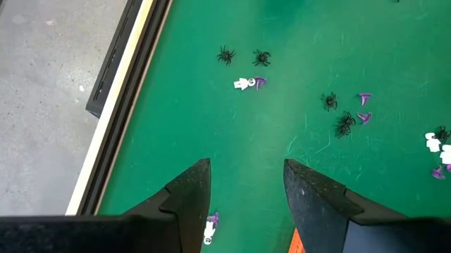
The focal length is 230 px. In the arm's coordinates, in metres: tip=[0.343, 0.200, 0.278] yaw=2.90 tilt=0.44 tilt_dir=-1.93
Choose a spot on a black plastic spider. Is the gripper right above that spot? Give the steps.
Black plastic spider: at (262, 55)
Spot straight below the gripper: (225, 153)
Gap right in the image: about 0.065 m
Gap up in the image: about 0.171 m
Image right, in the arm's axes = (cos(yaw), sin(yaw)) = (cos(2.90), sin(2.90)) = (-0.971, 0.239)
Image up, in the arm's axes = (-sin(yaw), cos(yaw)) = (-0.239, -0.971)
Move = gap right * image right + gap up * image up = 0.065 * (-0.971, 0.239) + 0.171 * (-0.239, -0.971) = (-0.104, -0.151) m
Goal = tip + move = (0.343, 0.200) + (-0.104, -0.151) = (0.239, 0.049) m
Length of the move = sqrt((-0.104)^2 + (-0.151)^2) = 0.183 m
Lined up (within 0.02 m)? 0.183 >= 0.02, so no
